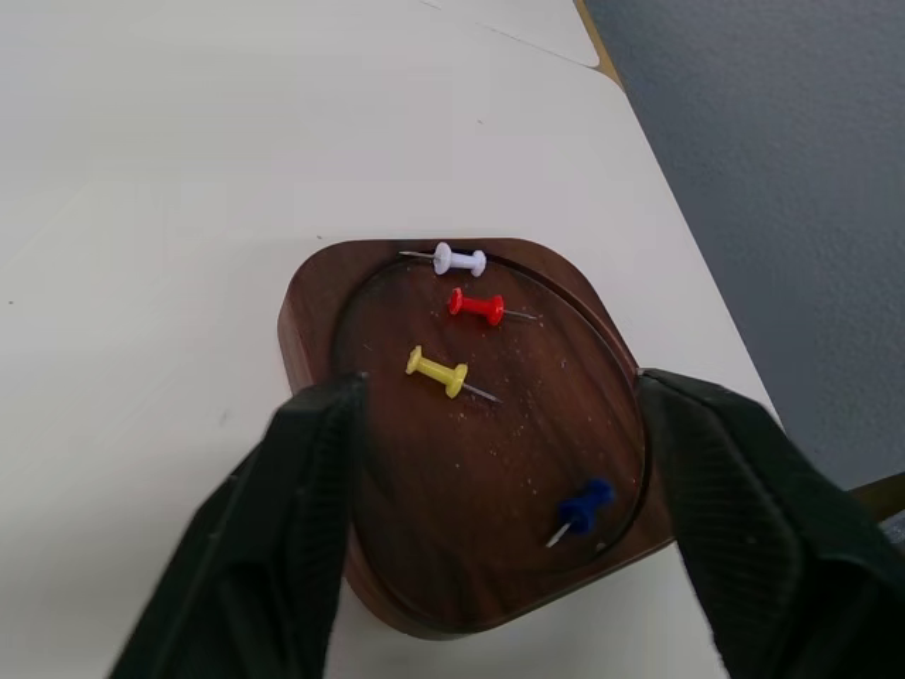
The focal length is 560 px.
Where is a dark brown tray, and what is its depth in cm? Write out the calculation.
Position in the image: (467, 425)
Edge pixels: (424, 240), (533, 610)
Size in pixels = sqrt((533 - 424)**2 + (610 - 240)**2) = 386 px
True size ~ 10.5 cm
Depth = focal length * true size / size in pixels = 560 * 10.5 / 386 = 15.2 cm
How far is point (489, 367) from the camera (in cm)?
16.4
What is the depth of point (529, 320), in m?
0.182
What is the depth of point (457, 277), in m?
0.176
